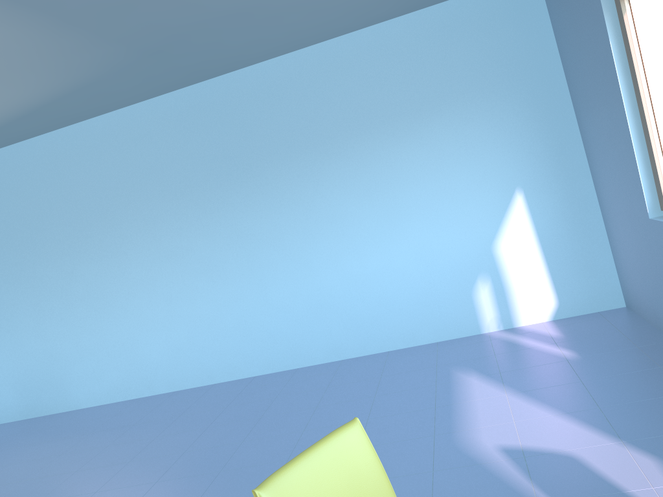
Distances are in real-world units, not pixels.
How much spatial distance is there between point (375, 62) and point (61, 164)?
2898mm

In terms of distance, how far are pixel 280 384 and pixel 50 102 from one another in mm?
2730

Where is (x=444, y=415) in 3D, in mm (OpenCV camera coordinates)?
(599, 884, 3043)

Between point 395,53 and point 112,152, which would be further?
point 112,152

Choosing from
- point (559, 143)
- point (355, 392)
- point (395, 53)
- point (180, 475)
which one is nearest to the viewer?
point (180, 475)

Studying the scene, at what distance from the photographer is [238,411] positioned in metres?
4.02

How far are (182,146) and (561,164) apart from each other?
301 cm

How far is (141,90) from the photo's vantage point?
4.58 meters

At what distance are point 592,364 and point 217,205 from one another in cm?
304

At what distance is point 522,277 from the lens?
4225 mm

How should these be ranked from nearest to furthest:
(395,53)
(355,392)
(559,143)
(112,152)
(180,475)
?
(180,475) < (355,392) < (559,143) < (395,53) < (112,152)

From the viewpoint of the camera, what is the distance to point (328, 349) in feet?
15.3

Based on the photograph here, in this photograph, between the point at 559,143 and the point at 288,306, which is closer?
the point at 559,143

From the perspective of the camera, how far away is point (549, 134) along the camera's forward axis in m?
4.19

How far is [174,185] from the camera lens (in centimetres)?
485

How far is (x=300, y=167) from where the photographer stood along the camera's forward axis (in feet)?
15.1

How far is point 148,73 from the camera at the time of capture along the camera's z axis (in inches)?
165

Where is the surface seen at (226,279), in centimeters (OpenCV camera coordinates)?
(-87, 26, 479)

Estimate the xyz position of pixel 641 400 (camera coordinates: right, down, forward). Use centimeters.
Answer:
(142, 70, 263)

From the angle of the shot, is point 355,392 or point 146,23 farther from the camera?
point 355,392

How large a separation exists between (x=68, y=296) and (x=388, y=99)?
3313 millimetres

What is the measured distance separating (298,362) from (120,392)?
5.70ft

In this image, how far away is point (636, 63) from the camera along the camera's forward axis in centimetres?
294
